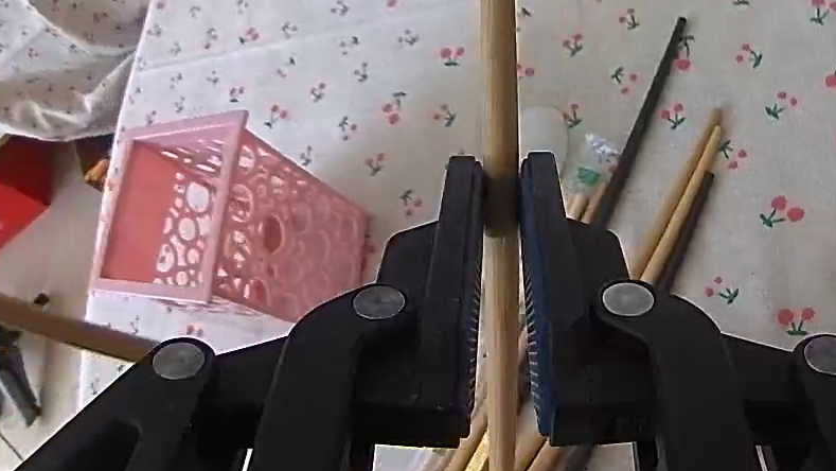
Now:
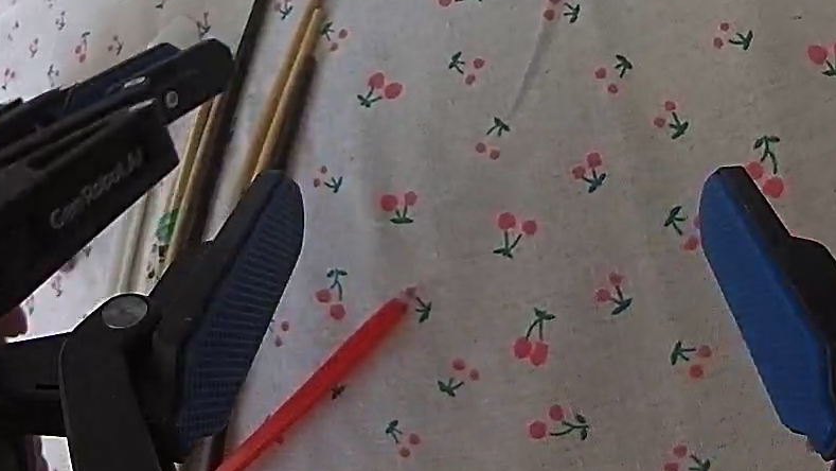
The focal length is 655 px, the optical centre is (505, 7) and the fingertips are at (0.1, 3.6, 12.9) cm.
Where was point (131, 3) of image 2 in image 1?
[467, 75]
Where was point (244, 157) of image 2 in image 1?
[633, 259]
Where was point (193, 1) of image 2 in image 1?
[556, 90]
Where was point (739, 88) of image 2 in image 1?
out of view
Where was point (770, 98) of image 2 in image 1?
out of view
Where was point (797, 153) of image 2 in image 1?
out of view
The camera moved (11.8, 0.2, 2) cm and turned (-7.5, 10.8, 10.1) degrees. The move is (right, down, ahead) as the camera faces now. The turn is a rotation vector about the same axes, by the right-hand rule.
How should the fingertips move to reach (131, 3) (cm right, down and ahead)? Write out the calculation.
Match in image 1: (467, 75)
Lens distortion: too large to triangulate
Depth ~ 30.2 cm
Right of the camera ~ -19.5 cm
Down from the camera ~ -0.2 cm
From the fingertips = (right, down, depth) - fingertips = (-19.5, -0.2, 30.2) - (0.1, 3.6, 12.9) = (-19.6, -3.8, 17.3) cm
Is that point where the fingertips would close? no
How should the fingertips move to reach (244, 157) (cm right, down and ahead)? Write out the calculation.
Match in image 1: (633, 259)
Lens distortion: too large to triangulate
Depth ~ 24.2 cm
Right of the camera ~ -10.4 cm
Down from the camera ~ 6.0 cm
From the fingertips = (right, down, depth) - fingertips = (-10.4, 6.0, 24.2) - (0.1, 3.6, 12.9) = (-10.5, 2.4, 11.3) cm
Is that point where the fingertips would close? no
